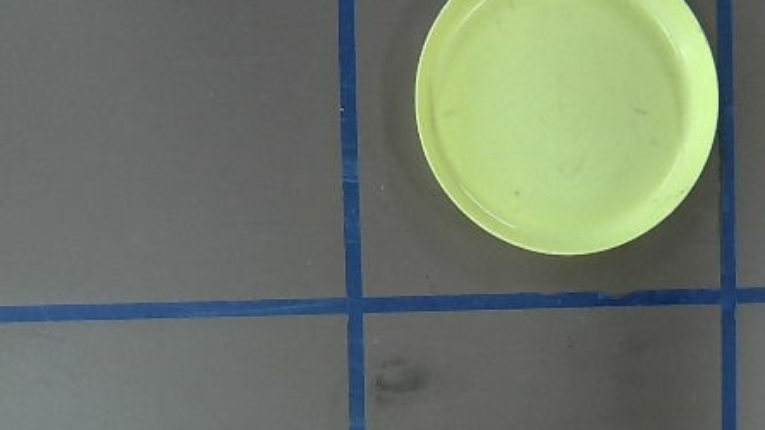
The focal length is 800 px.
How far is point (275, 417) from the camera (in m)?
0.497
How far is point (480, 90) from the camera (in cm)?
49.0
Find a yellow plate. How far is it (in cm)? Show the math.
Pixel: (564, 88)
Endpoints: (416, 98), (717, 98)
Size in pixels = 717 − 416 = 301 px
True size ≈ 18.4 cm
Distance from the camera = focal length × true size / size in pixels = 800 × 18.4 / 301 = 48.9 cm
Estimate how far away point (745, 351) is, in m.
0.511
